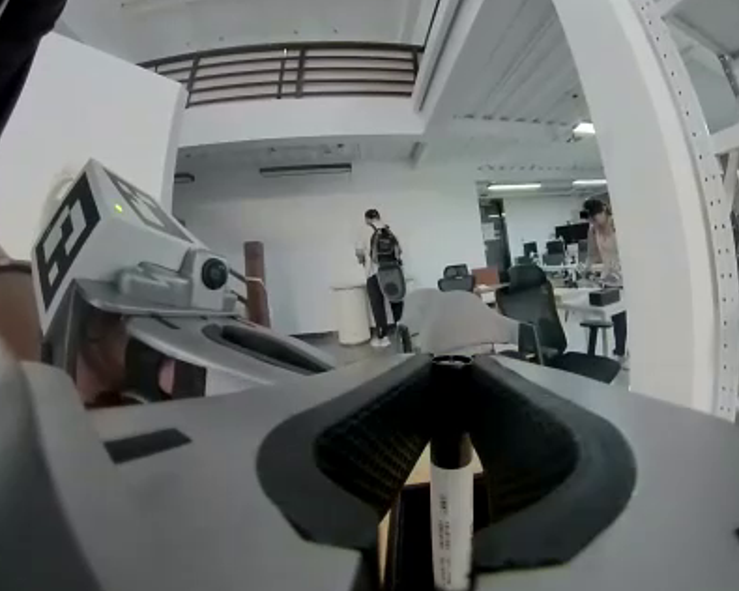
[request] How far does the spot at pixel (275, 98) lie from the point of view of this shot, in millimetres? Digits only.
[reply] 2877
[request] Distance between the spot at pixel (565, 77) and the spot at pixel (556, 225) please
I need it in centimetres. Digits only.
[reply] 357.1
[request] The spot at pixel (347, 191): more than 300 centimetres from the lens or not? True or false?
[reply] True.
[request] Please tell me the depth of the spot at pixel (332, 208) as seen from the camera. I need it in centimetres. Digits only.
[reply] 406.7
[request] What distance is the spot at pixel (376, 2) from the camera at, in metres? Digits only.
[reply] 3.760
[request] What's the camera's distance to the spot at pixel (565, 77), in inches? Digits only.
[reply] 68.7
